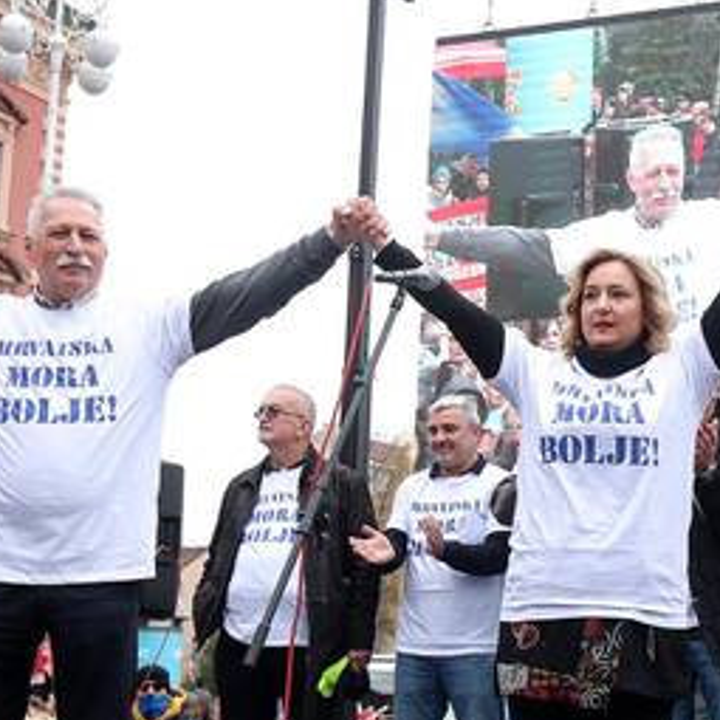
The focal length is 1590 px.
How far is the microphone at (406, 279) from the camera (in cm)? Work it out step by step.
Edge pixels: (376, 282), (445, 277)
Physical size across the line of sight ≈ 15.4 cm
Apparent size = sqrt((445 - 376)^2 + (282 - 277)^2) = 69 px
Distance = focal length * physical size / apparent size = 1590 * 15.4 / 69 = 354.9 cm
